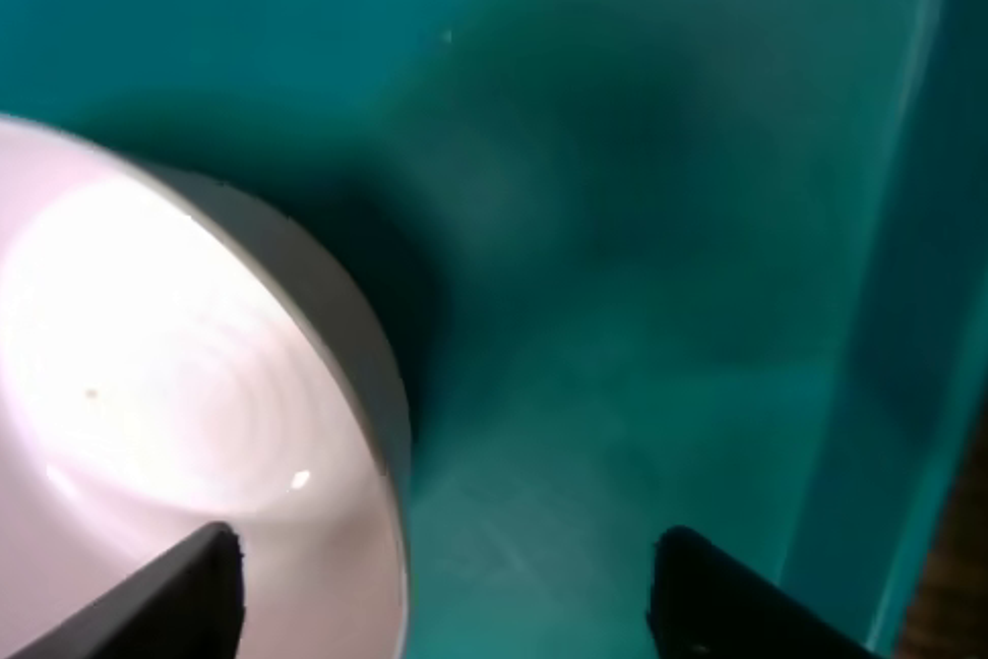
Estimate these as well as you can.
The lateral and vertical move bringing the gripper in line with the white bowl at pixel (68, 381) is 7.7cm left and 0.4cm up.
The lateral and vertical move bringing the gripper in line with the teal tray at pixel (675, 261) is 3.9cm right and 3.3cm up.
For the fingertips to be even with the teal tray at pixel (675, 261), the arm must advance 3.5cm.
For the fingertips to be even with the white bowl at pixel (68, 381), the arm must advance 4.3cm.
